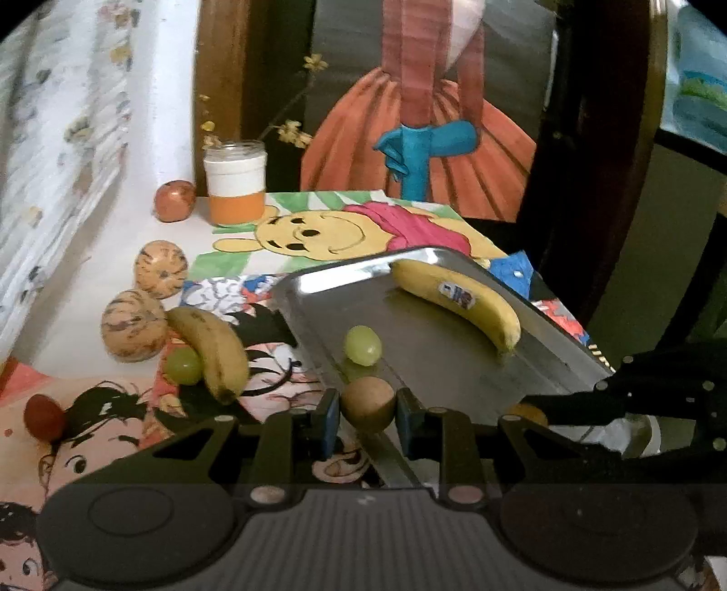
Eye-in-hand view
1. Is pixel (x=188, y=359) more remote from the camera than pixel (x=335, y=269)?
No
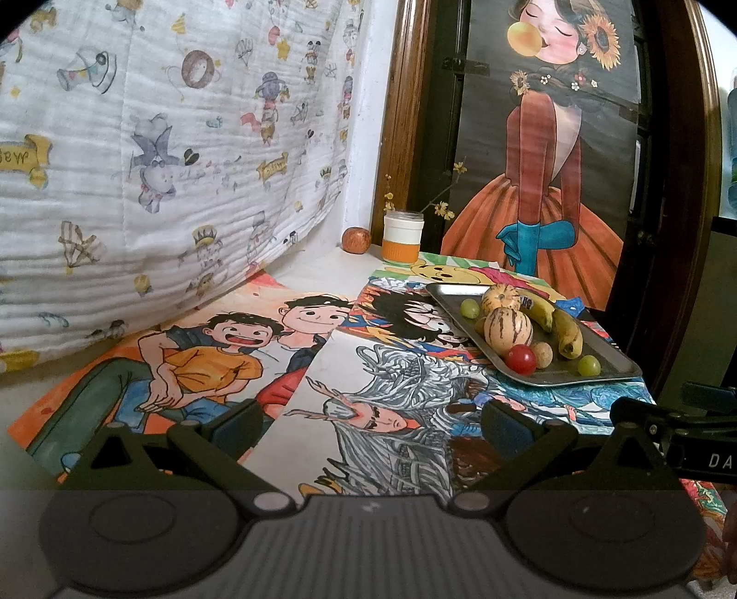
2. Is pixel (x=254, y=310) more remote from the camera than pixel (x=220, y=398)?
Yes
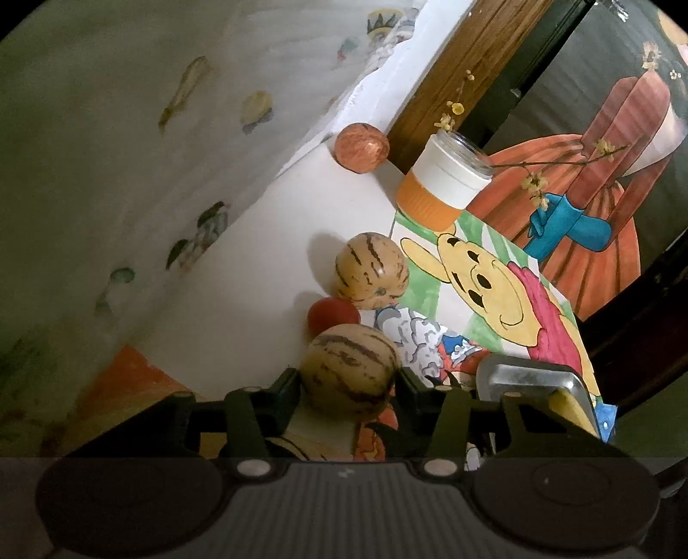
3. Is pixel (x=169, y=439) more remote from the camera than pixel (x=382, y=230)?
No
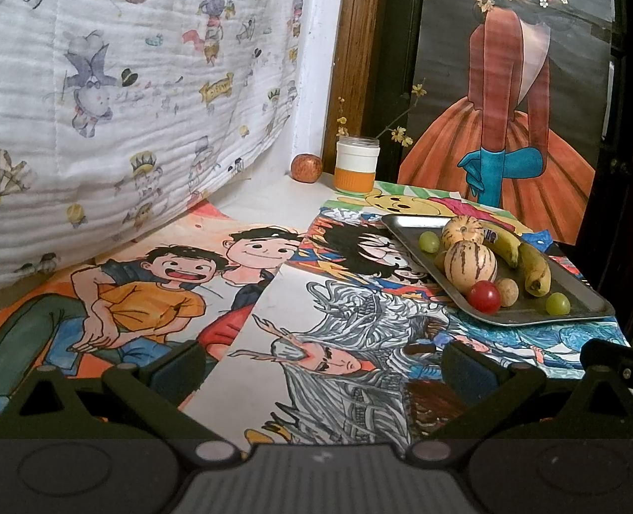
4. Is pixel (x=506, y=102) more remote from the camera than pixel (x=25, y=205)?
Yes
